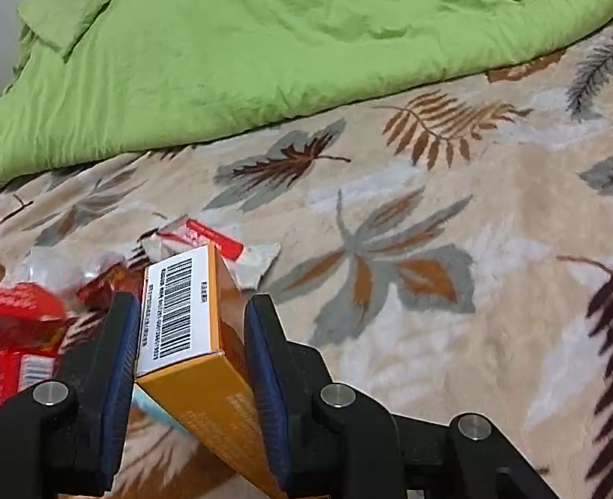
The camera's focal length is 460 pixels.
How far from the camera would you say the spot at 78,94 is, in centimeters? 58.2 centimeters.
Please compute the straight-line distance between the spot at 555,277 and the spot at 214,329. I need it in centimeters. 23.5 centimeters.
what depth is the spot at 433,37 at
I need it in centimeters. 49.6 centimeters.
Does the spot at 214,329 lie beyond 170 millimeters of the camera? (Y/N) N.
